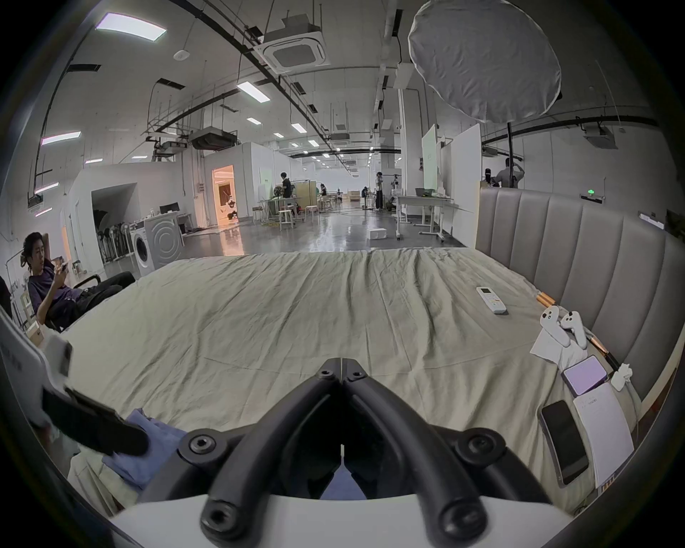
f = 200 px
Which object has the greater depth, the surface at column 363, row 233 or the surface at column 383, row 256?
The surface at column 363, row 233
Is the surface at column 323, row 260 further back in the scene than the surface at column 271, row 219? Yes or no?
No
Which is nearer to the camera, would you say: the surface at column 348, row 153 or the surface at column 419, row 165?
The surface at column 419, row 165
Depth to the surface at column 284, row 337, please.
Approx. 0.43 metres
